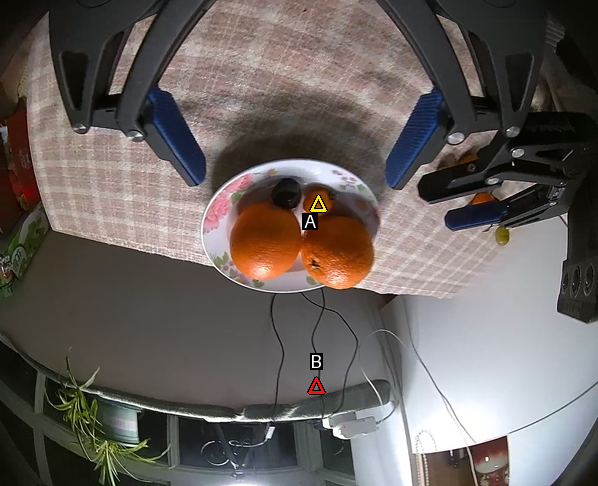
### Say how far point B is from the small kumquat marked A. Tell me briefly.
The 3D distance between point B and the small kumquat marked A comes to 46.2 cm.

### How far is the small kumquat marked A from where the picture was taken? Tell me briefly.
The depth of the small kumquat marked A is 20.4 cm.

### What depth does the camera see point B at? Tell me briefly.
The distance between the lens and point B is 48.4 cm.

